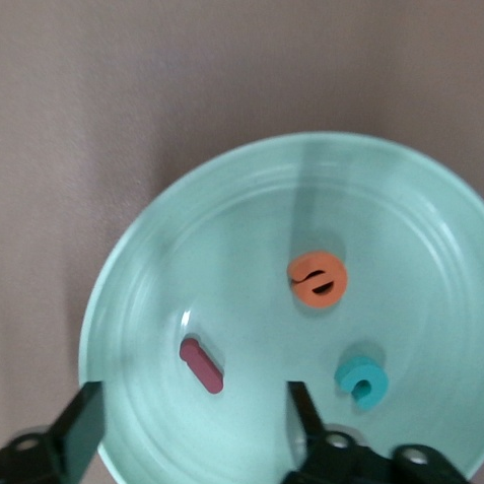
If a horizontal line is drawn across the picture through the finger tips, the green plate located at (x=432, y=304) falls above it.
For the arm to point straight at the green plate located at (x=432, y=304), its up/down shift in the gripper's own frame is 3 cm up.
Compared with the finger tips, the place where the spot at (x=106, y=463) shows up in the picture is lower.
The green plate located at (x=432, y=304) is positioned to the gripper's right.
